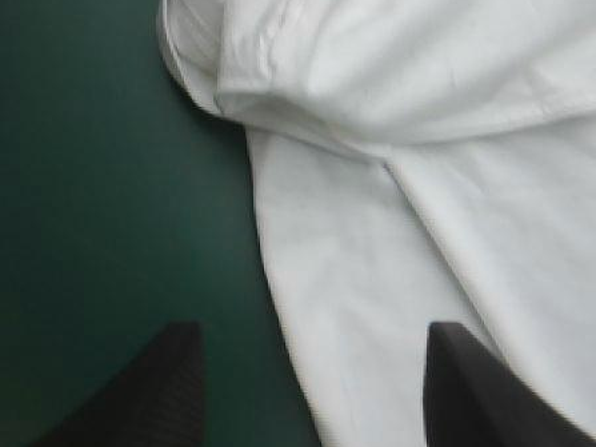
Prompt: How far into the scene is pixel <328, 390>, counting from the camera? Roughly is fine. Reply in plain English.
Response: Its depth is about 272 millimetres.

Prompt: depth from camera for pixel <295, 176>
Roughly is fine. Reply in plain English.
Response: About 290 millimetres from the camera.

Prompt: Is the T-shirt at pixel <534, 175> nearer than 200 millimetres to the camera or not?
Response: no

Prompt: I want to know how far the teal-green cover at pixel <26, 175> is from the camera. Roughly is fine. Reply in plain English.
Response: Around 277 millimetres.

Prompt: Estimate depth: pixel <454, 42>. Roughly is fine. Reply in plain English.
Response: Maybe 293 millimetres.

Prompt: distance from camera to pixel <102, 138>? Roughly is fine. Reply in plain English.
Response: It's 283 millimetres away.

